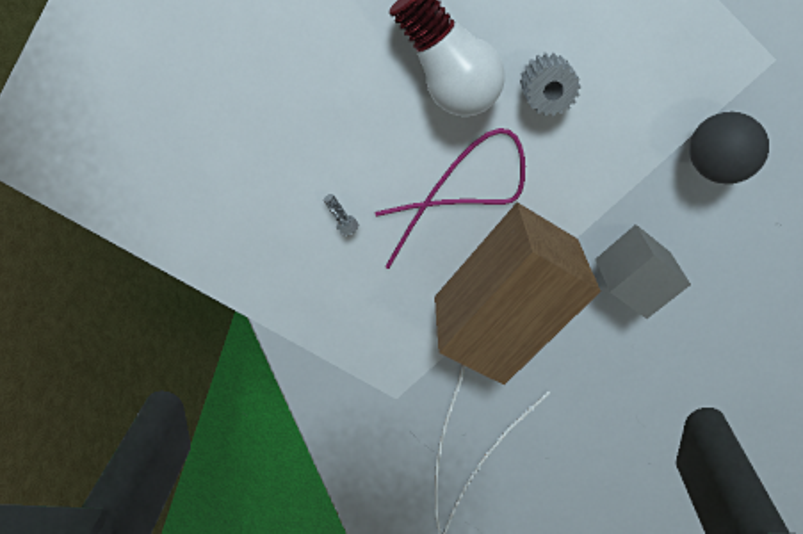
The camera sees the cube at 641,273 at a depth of 41.1 cm.
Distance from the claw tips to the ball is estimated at 32.4 cm.
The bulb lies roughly 26.2 cm from the fingertips.
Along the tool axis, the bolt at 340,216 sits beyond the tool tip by 29.7 cm.
